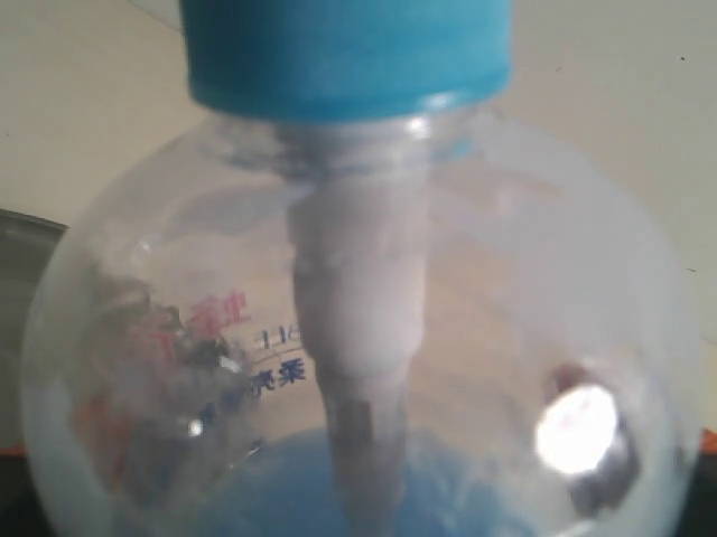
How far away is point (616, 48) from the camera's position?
36.0 cm

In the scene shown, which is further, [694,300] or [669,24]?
[694,300]

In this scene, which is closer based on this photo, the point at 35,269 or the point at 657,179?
the point at 35,269

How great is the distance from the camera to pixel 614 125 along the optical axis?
38.2 centimetres

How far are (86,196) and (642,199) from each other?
1.195ft

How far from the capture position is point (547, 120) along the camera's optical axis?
0.397m

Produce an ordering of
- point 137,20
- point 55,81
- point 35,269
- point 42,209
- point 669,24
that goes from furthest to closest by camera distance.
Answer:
point 137,20 > point 55,81 > point 669,24 > point 42,209 > point 35,269

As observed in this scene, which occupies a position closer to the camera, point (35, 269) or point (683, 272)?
point (35, 269)

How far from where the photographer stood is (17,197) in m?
0.301

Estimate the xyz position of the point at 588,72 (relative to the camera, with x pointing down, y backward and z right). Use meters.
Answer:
(-0.117, -0.374, 0.155)

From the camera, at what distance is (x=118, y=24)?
0.482 metres

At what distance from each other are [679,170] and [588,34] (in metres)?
0.110

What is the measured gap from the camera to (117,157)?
0.353 meters

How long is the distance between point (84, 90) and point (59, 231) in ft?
0.499

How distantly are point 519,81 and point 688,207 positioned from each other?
145 millimetres

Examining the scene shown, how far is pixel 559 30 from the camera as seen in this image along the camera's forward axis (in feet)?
1.214

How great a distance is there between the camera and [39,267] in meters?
0.264

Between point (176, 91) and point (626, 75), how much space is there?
32.6cm

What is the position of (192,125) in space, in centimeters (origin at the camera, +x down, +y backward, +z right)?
(-8.9, -40.7, -12.1)

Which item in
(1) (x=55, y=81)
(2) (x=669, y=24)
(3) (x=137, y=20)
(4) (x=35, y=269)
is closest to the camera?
(4) (x=35, y=269)

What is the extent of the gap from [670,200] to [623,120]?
0.066m

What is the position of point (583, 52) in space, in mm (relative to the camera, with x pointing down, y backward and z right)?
(-129, -369, 150)

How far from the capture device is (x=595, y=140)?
390mm
